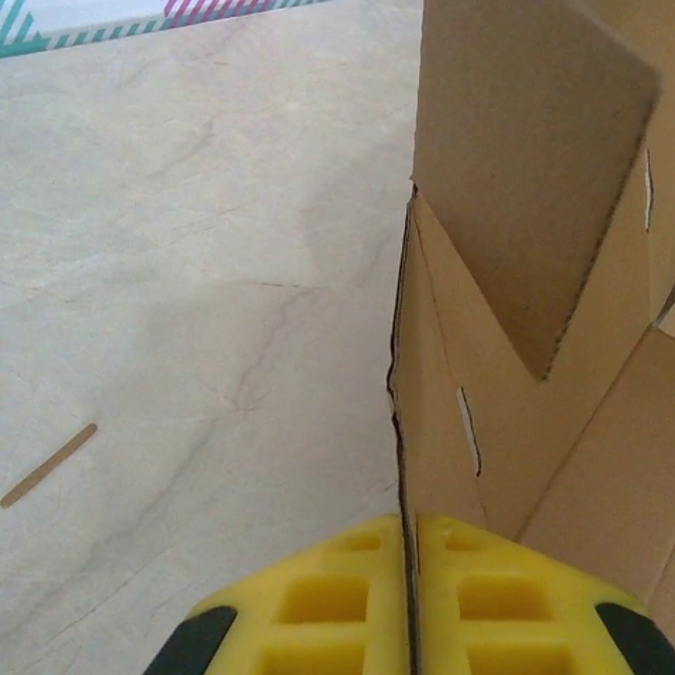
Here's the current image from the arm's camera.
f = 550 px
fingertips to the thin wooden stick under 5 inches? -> No.
